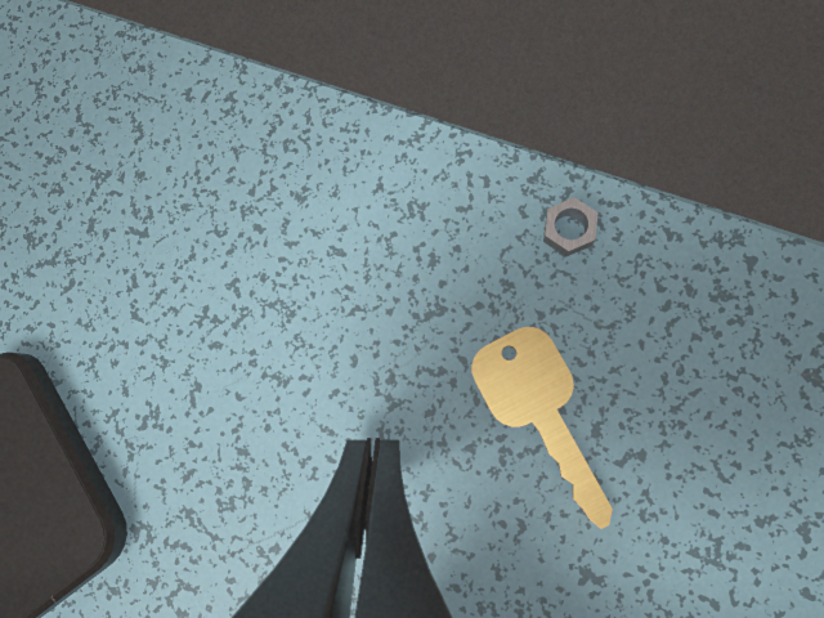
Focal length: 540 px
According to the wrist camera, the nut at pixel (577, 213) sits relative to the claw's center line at 6 cm up.
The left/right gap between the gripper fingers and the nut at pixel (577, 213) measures 5 cm to the right.
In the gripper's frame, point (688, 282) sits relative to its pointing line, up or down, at 5 cm up.
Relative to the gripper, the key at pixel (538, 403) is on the right.
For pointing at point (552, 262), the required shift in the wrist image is up.
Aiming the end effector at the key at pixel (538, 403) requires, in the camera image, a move up.
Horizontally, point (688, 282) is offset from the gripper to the right.
